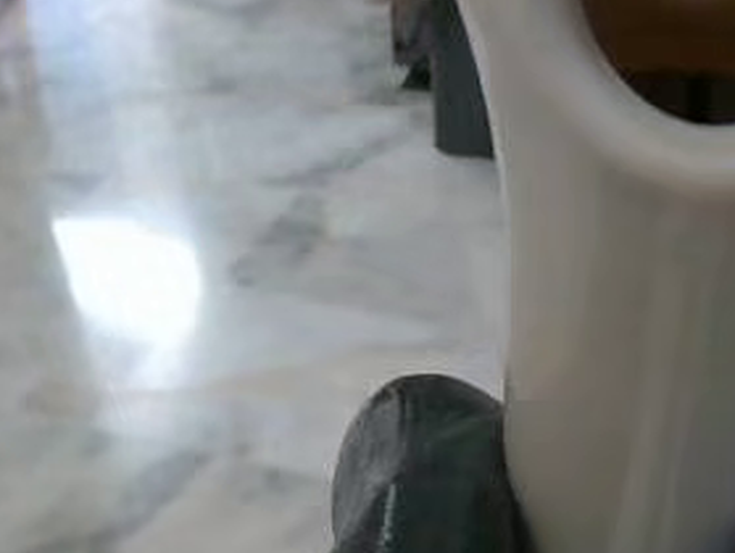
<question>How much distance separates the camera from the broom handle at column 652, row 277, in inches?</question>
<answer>2.4 in</answer>
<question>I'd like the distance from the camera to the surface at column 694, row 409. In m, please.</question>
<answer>0.066 m</answer>
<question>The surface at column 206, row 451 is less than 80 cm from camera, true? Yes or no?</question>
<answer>no</answer>
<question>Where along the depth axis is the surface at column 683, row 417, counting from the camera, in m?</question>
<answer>0.066 m</answer>
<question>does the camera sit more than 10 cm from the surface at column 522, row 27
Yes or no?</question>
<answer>no</answer>
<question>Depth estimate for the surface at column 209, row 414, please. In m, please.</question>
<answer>1.224 m</answer>
